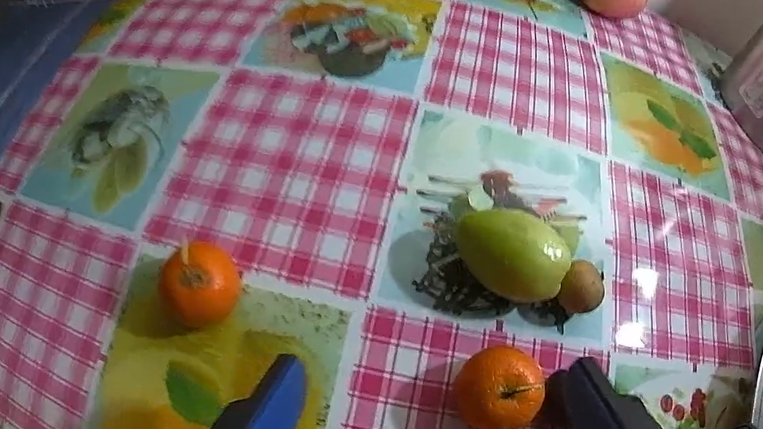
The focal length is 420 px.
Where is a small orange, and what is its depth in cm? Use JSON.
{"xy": [498, 389], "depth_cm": 15.2}
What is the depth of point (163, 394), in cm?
15.0
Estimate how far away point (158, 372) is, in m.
0.153
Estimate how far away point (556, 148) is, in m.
0.243
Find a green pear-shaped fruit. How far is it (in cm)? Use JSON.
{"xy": [517, 254], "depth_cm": 17.2}
